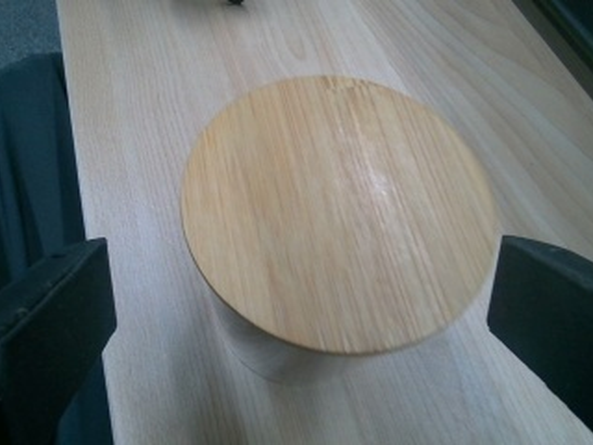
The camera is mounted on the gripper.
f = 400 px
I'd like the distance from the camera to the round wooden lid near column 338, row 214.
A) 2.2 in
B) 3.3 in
B)
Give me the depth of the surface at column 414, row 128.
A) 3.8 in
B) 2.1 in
A)
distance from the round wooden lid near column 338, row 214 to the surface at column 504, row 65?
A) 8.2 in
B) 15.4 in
A)
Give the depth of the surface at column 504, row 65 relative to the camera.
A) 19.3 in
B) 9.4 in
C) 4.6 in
B)
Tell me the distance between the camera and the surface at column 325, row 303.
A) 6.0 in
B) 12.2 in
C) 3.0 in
C)
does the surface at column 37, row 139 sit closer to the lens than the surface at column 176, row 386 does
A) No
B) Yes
A)
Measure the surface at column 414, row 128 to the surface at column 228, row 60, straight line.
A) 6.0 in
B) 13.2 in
A)
